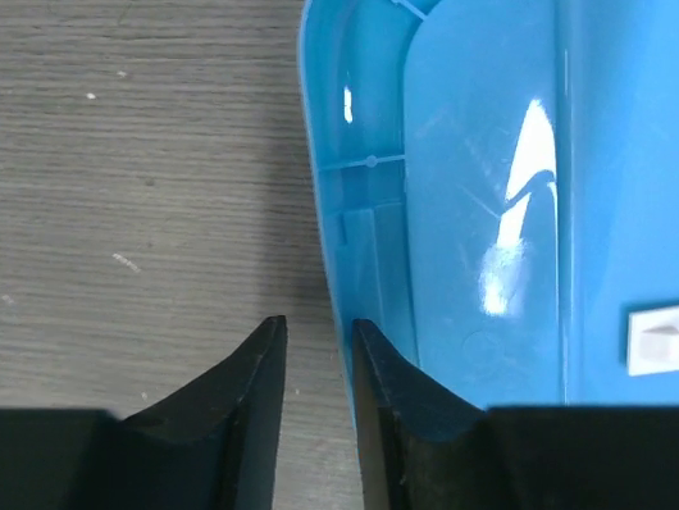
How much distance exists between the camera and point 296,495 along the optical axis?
7.34 inches

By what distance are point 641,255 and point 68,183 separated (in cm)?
16.5

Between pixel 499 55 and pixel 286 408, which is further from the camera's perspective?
pixel 286 408

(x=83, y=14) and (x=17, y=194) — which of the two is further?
(x=17, y=194)

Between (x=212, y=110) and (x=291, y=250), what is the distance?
4.6 cm

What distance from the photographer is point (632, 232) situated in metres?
0.133

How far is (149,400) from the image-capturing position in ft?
0.584

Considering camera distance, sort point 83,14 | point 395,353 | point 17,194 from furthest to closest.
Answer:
point 17,194 → point 83,14 → point 395,353

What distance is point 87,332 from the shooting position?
0.558ft

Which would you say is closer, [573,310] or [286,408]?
[573,310]

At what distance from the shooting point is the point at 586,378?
0.479 feet

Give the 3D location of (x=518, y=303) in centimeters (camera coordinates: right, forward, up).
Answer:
(5.0, 14.2, -1.4)

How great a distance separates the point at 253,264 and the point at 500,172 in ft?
0.250

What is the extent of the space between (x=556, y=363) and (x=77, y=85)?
6.25 inches

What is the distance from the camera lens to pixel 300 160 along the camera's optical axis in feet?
0.467

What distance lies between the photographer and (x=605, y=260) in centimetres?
13.5

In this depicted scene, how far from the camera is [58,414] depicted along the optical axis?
34 millimetres

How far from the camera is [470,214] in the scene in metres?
0.136

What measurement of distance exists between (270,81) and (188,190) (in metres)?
0.040

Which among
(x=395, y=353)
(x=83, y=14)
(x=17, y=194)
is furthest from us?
(x=17, y=194)

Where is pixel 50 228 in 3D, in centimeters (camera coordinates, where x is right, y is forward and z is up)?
(-9.2, 15.8, 0.8)

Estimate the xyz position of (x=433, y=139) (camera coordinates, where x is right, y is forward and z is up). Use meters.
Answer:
(0.024, 0.131, 0.030)

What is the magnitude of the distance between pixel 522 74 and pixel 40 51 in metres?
0.129
